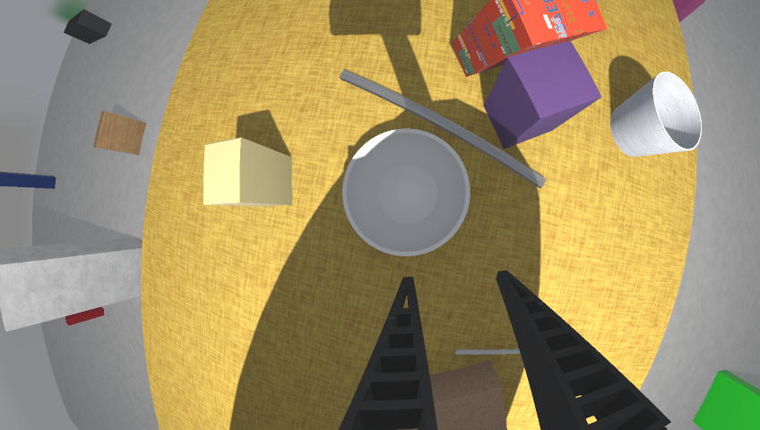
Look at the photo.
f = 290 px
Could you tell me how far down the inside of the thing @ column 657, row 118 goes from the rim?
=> 8 cm
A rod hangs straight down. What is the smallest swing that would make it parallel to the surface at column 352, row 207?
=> 25°
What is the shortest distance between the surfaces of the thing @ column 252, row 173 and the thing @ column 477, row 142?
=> 9 cm
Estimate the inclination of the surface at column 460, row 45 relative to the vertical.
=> 0°
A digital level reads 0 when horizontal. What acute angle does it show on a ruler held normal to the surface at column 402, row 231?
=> 45°
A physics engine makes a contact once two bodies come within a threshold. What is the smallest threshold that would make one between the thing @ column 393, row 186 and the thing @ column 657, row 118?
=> 17 cm
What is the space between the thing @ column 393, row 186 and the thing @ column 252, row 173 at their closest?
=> 6 cm
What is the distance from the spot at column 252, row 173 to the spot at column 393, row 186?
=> 12 cm
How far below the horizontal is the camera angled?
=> 81°
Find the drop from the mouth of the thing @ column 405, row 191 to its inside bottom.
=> 3 cm
